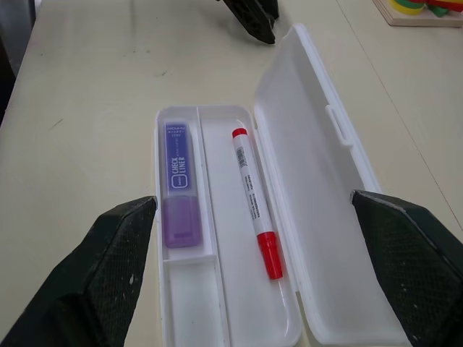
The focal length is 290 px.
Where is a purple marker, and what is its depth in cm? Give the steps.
Location: (181, 204)
Edge pixels: (164, 185), (195, 184)
Apparent size = sqrt((195 - 164)^2 + (185 - 184)^2) = 31 px
Physical size ≈ 2.4 cm
Distance from the camera = focal length * physical size / apparent size = 290 * 2.4 / 31 = 22.5 cm
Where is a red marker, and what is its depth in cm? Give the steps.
Location: (248, 168)
Edge pixels: (236, 128), (277, 278)
Apparent size = sqrt((277 - 236)^2 + (278 - 128)^2) = 156 px
Physical size ≈ 13.4 cm
Distance from the camera = focal length * physical size / apparent size = 290 * 13.4 / 156 = 24.9 cm
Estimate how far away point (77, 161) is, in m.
0.24
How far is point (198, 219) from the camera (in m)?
0.21
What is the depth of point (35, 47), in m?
0.30
